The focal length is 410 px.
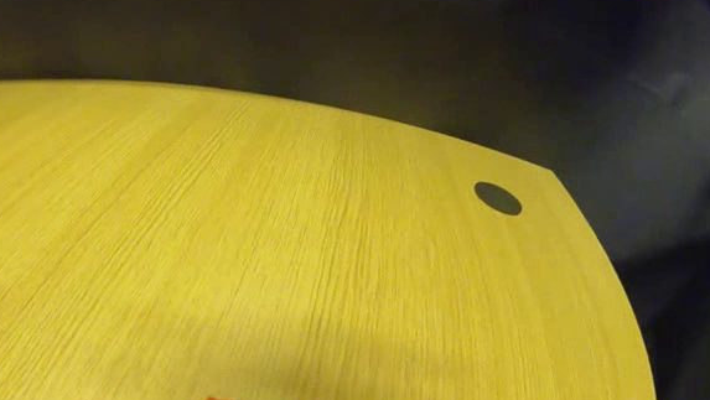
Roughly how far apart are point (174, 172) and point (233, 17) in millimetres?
243

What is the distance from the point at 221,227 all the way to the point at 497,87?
388 mm

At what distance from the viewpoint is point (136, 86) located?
1.456ft

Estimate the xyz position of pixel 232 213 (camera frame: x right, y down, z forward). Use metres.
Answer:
(-0.086, 0.010, 0.269)

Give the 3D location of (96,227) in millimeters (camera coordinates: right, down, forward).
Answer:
(-168, 17, 219)

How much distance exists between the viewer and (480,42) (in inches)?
16.47

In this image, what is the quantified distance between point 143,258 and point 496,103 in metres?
0.449

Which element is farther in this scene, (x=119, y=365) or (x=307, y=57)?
(x=307, y=57)

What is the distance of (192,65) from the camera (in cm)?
44.5

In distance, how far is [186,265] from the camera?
216 millimetres

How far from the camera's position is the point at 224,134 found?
0.368m

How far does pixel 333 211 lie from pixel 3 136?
13.64 inches

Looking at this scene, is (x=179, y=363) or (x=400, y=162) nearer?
(x=179, y=363)

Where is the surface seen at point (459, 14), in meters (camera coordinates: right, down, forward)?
(0.139, -0.235, 0.396)

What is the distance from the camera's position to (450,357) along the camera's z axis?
0.216m

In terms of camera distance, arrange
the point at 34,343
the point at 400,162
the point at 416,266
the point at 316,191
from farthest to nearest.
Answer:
1. the point at 400,162
2. the point at 316,191
3. the point at 416,266
4. the point at 34,343

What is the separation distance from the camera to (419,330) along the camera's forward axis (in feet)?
0.745

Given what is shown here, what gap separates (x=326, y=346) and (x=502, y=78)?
16.26 inches

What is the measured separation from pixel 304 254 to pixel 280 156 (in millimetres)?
136

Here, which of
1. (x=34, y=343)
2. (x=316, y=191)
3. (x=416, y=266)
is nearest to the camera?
(x=34, y=343)

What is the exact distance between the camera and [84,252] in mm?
198

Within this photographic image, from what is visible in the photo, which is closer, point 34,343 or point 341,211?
point 34,343

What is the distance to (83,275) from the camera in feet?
0.603
